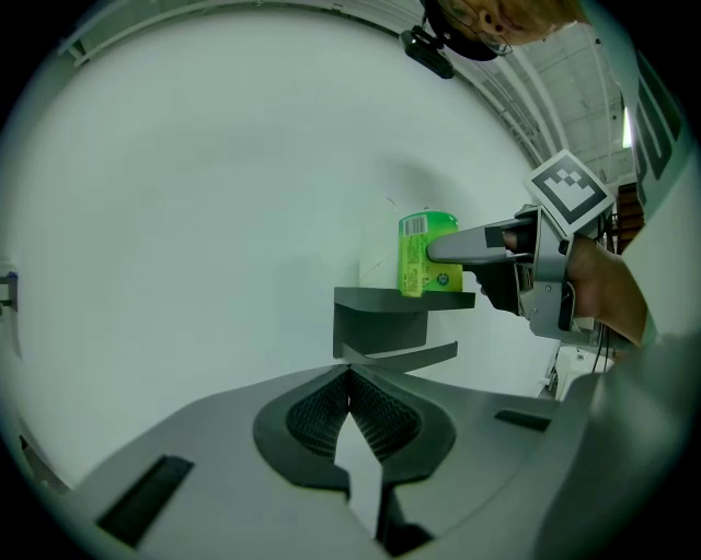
How far are the shelf at (x=400, y=306) and point (x=231, y=167) from each other? Around 27.1 centimeters.
Find the depth of the shelf at (x=400, y=306). It's 13.7 centimeters away.
Can you tell how far the roll at (x=422, y=257) is from the camera? Approximately 17.8 centimeters.
Depth reading at point (x=262, y=211)? I'd say 18.5 centimeters.
Give an estimate of the distance between the roll at (x=422, y=257) and point (x=232, y=327). It's about 23.4 centimeters.
For this image, is point (x=231, y=167) less than 11 centimeters away from the camera? Answer yes or no. No
Report the point-to-point distance between point (x=317, y=140) and point (x=271, y=208). Straight line: 14.2 centimeters.
